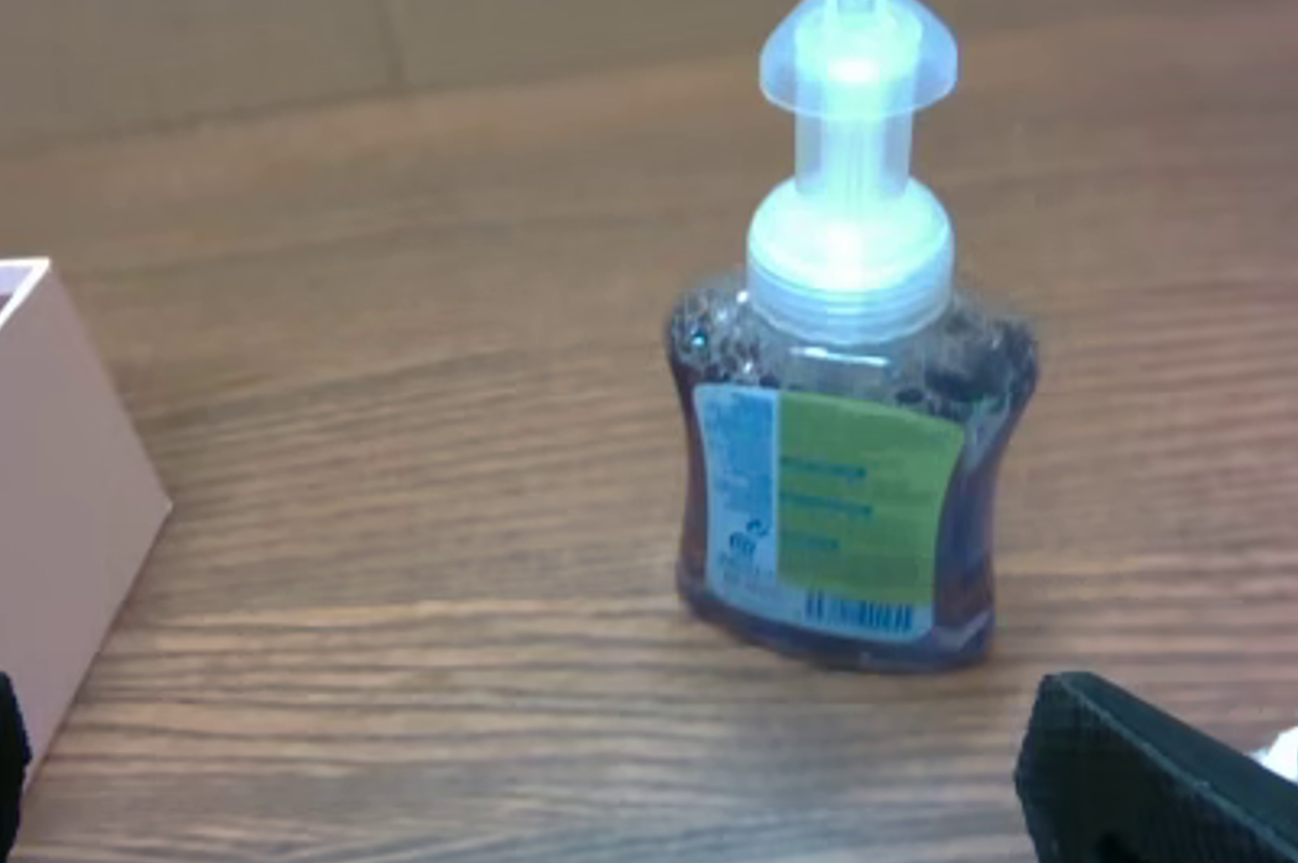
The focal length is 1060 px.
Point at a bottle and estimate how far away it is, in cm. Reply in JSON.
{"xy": [851, 368], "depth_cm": 22.2}
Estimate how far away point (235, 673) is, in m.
0.31
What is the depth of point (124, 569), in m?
0.34
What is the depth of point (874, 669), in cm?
27.6
